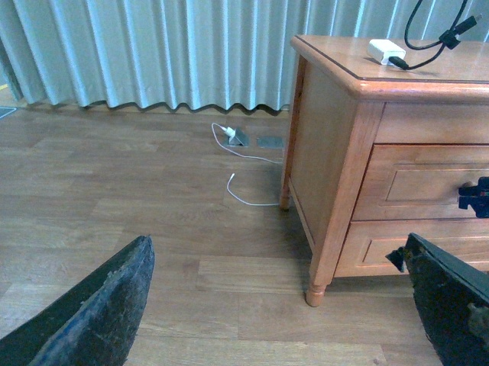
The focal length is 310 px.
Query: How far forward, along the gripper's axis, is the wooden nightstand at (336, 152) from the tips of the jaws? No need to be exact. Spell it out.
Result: Thirty-seven centimetres
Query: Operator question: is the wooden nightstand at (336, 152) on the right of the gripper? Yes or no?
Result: Yes
